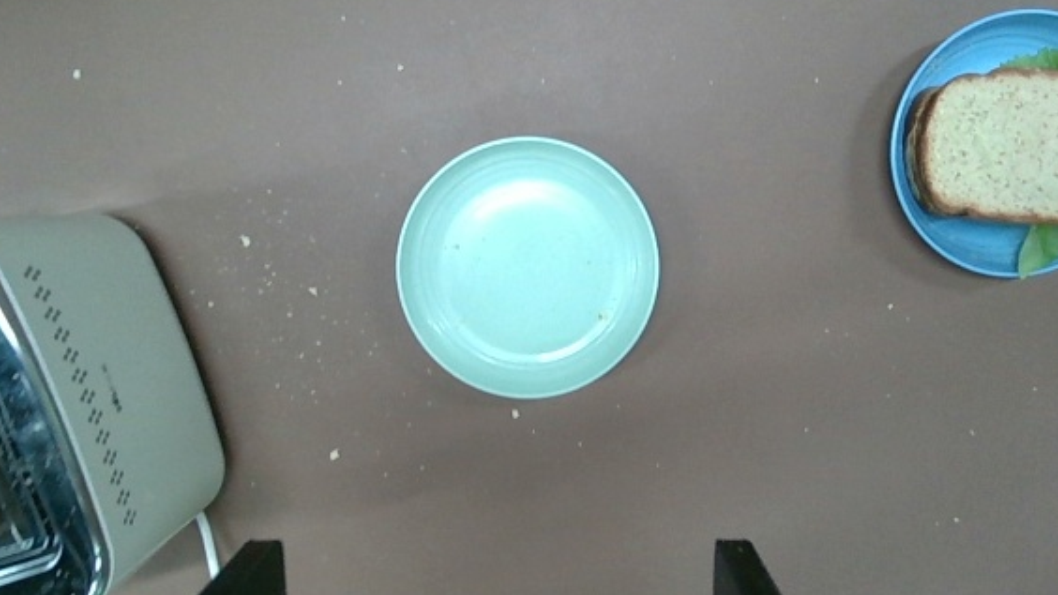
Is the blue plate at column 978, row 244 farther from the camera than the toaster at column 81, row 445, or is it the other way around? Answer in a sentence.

Out of the blue plate at column 978, row 244 and the toaster at column 81, row 445, the one further from the camera is the blue plate.

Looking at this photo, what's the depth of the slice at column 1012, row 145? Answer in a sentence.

The distance between the lens and the slice at column 1012, row 145 is 52.4cm.

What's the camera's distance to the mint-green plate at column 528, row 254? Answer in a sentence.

The estimated depth of the mint-green plate at column 528, row 254 from the camera is 56.6cm.

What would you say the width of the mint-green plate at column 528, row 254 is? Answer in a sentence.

The mint-green plate at column 528, row 254 has a width of 19.9cm.

